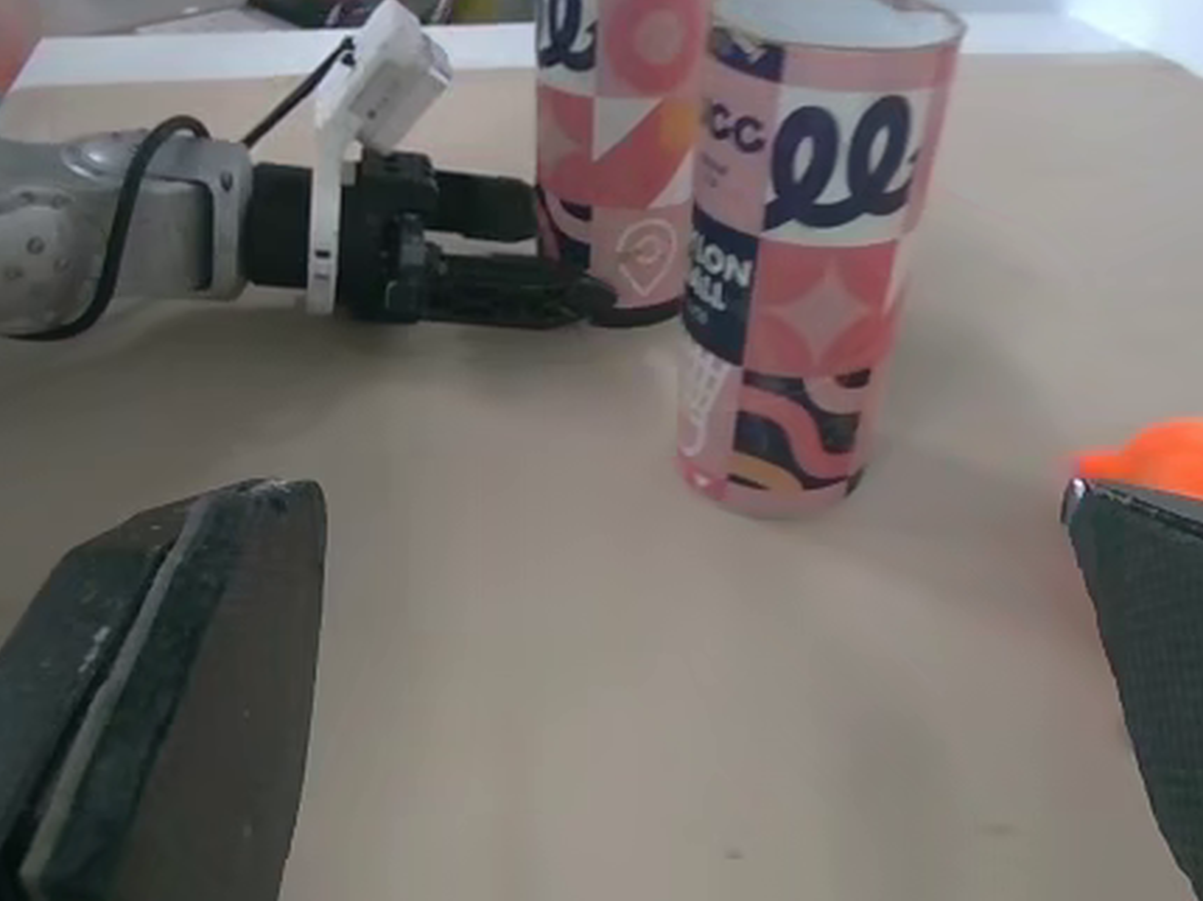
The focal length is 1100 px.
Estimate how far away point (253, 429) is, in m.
0.385
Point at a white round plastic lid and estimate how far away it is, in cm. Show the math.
Position in the image: (888, 18)
Edges: (717, 11), (962, 25)
Size in the image = √((962 - 717)² + (25 - 11)²) = 245 px
Real size ≈ 6.7 cm
Depth = focal length · real size / size in the image = 1100 · 6.7 / 245 = 30.1 cm
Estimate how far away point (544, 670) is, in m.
0.295
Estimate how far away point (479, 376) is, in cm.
41.8
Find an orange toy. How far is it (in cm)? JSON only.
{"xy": [1198, 460], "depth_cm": 31.8}
